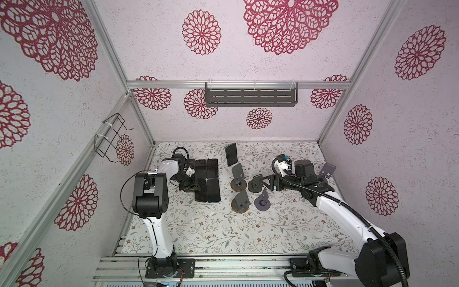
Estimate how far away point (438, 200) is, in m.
0.579
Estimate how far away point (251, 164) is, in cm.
111.7
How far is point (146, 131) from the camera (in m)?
1.177
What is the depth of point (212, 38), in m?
0.798
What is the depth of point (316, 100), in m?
1.053
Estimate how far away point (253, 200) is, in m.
0.962
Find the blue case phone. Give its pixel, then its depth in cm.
(212, 167), 110.1 cm
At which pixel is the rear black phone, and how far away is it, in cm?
(231, 151), 100.5 cm
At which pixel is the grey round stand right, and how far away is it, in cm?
(326, 171), 98.2 cm
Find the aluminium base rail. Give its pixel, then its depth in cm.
(109, 268), 76.7 cm
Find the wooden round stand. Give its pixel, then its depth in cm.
(240, 203), 87.5 cm
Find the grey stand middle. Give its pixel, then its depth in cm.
(255, 185), 96.3 cm
